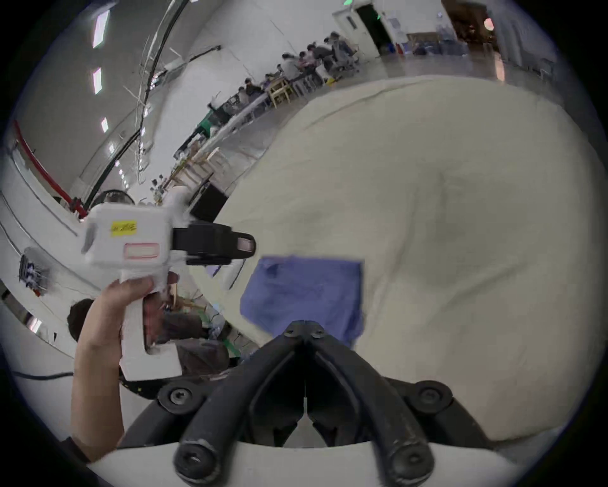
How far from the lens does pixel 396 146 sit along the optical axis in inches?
16.88

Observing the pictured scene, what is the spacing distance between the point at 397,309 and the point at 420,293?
4.5 cm

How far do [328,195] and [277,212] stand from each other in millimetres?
172

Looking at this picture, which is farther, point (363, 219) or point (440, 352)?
point (363, 219)

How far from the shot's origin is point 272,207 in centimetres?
58.6

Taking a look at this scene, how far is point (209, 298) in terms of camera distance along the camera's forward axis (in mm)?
521

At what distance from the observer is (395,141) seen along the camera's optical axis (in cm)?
43.8

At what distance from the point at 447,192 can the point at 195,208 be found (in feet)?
5.944

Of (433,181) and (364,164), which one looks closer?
(433,181)

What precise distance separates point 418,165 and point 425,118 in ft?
0.878

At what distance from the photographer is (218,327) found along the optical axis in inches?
36.45

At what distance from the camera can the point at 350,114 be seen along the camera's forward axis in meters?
0.657

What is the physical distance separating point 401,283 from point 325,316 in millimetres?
143

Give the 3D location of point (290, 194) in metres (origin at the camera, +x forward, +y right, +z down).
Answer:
(0.565, -0.042, -0.158)

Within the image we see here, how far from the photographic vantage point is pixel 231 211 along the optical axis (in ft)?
2.466

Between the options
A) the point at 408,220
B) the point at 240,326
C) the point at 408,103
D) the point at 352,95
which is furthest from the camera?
the point at 352,95

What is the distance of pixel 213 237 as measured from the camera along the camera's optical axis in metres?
0.172

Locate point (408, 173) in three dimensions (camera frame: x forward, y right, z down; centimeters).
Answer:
(36.6, 25.4, -17.0)

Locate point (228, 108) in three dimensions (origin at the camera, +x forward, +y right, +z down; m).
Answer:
(5.051, -2.783, -4.964)

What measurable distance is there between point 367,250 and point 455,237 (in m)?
0.176

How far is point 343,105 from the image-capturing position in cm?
75.6

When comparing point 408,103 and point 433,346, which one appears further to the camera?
point 408,103

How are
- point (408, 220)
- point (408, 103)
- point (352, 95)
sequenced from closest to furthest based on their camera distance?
point (408, 220) < point (408, 103) < point (352, 95)
